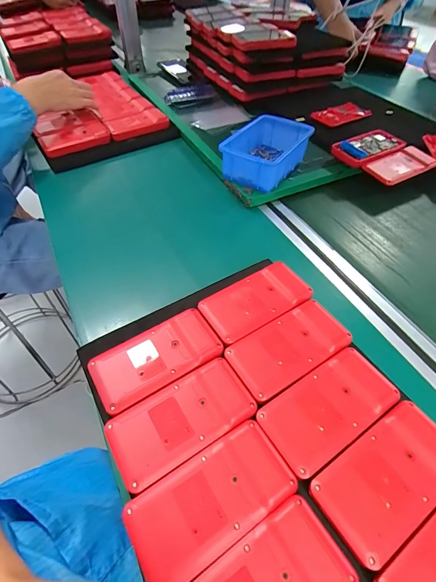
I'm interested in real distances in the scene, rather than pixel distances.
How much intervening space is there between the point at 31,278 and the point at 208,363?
0.544 m

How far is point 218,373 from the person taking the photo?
0.984ft

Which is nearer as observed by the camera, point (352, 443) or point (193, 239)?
point (352, 443)

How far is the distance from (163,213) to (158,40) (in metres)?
0.987

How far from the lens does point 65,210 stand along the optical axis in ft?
2.047

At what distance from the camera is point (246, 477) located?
246 millimetres

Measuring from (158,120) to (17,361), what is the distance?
1053 millimetres

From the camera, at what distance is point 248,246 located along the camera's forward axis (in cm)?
76.5

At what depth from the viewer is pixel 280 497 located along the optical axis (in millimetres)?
237

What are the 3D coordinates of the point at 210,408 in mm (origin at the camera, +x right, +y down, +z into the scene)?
(-7, 102, 280)

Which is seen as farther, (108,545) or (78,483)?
(78,483)

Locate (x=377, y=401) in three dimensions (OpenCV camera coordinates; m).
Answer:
(0.139, 0.096, 0.281)

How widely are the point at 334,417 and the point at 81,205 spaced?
57.8 centimetres

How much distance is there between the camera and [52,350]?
4.188 ft

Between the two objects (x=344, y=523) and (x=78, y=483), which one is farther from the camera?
(x=78, y=483)

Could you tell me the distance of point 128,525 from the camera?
0.228m

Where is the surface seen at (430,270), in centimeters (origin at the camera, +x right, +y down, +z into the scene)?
(30.0, -2.9, 45.4)

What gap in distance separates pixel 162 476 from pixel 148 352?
0.360ft

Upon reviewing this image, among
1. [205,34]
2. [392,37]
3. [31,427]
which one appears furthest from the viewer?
[392,37]

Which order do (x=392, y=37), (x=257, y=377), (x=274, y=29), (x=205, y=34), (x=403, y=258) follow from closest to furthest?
(x=257, y=377), (x=403, y=258), (x=274, y=29), (x=205, y=34), (x=392, y=37)

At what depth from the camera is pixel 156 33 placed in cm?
125.7

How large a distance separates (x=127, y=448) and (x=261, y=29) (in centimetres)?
79.7

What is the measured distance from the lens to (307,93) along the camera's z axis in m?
0.762
